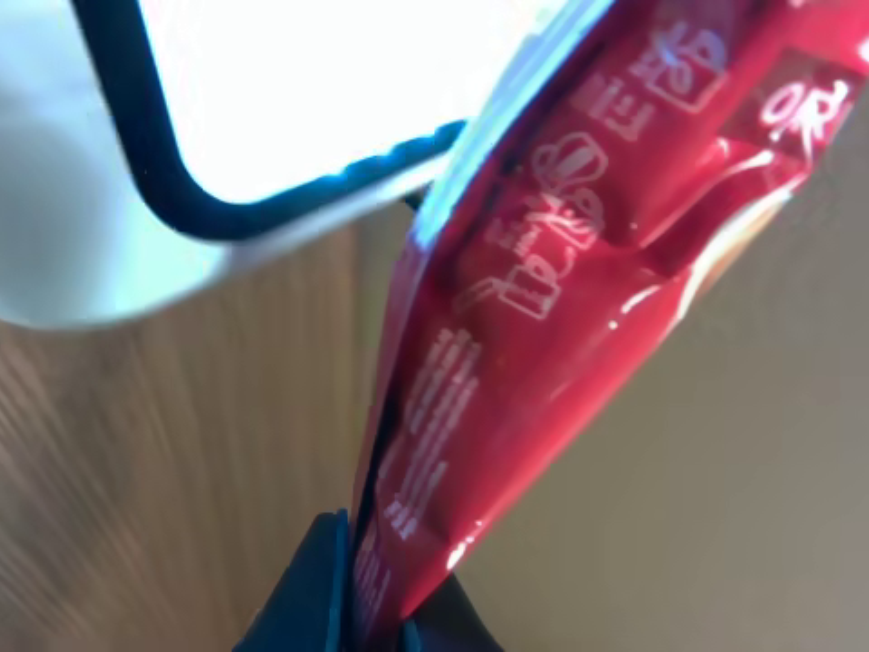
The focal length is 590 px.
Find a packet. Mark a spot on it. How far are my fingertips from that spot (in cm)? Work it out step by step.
Where the fingertips would meet: pixel (369, 540), depth ≈ 9.5 cm
Packet: pixel (652, 133), depth ≈ 5.3 cm
Ahead = object depth - fingertip depth = 5.3 - 9.5 = -4.2 cm
Right of the fingertips ≈ 2.6 cm
Down from the fingertips ≈ -5.2 cm
Straight-line distance = √(ahead² + right² + down²) = √((-4.2)² + 2.6² + (-5.2)²) = 7.2 cm
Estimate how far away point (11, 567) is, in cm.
16.7
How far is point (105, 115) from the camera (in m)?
0.061
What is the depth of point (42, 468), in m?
0.161
